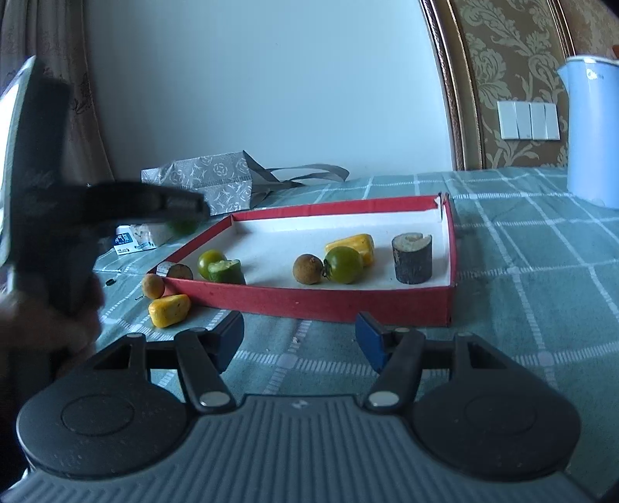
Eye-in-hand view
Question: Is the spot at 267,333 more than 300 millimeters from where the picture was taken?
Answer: No

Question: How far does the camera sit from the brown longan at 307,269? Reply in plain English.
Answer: Looks like 258 millimeters.

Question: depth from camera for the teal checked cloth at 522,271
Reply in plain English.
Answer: Roughly 199 millimeters from the viewpoint.

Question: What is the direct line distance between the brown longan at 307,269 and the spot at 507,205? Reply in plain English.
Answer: Straight line: 299 millimeters.

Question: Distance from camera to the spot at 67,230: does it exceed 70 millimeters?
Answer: Yes

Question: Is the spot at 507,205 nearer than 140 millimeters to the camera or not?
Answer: No

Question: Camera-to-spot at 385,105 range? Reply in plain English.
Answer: Somewhere near 645 millimeters.

